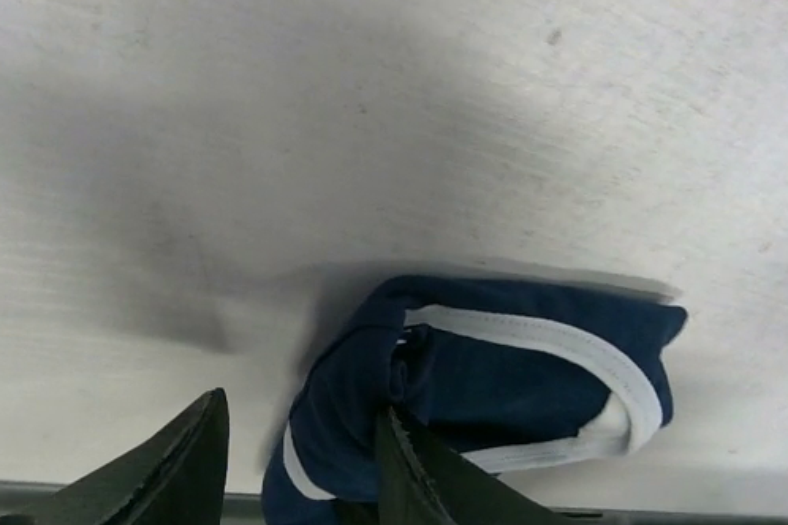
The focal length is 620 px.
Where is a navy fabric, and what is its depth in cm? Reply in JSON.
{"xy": [480, 394], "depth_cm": 17.0}
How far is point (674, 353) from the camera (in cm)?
19.9
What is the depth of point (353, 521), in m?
0.182
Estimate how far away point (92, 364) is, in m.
0.158
